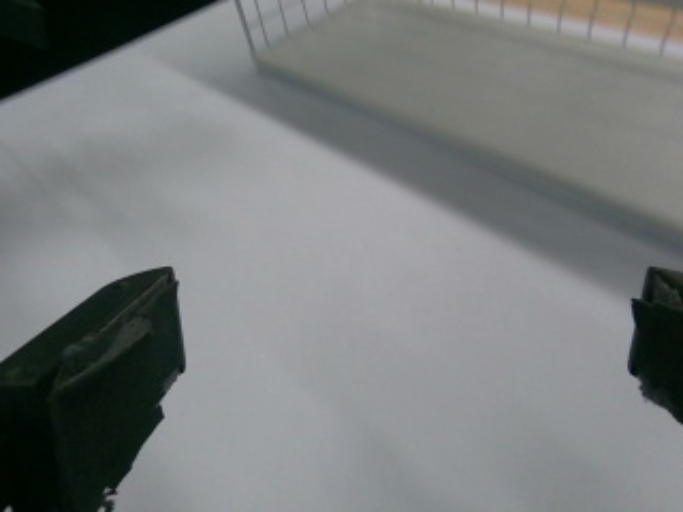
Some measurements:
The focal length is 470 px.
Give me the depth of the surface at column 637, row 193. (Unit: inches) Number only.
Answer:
10
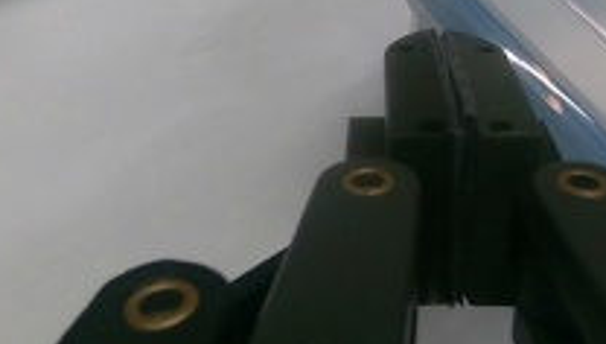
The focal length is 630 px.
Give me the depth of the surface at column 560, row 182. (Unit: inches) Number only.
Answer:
3
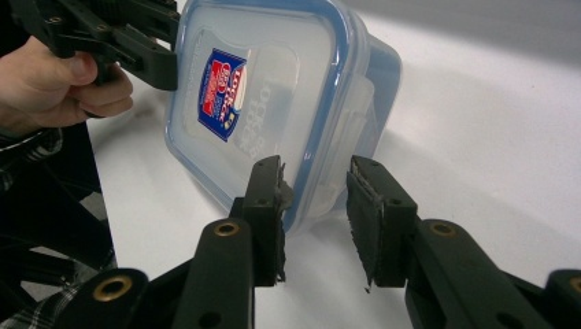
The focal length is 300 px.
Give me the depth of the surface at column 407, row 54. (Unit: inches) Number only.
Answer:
7
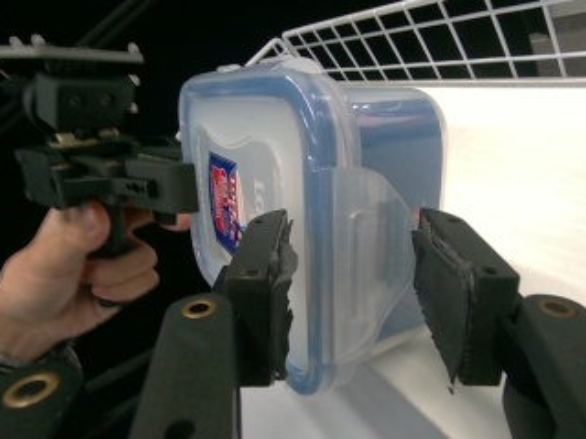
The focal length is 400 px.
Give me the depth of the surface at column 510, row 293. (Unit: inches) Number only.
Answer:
3
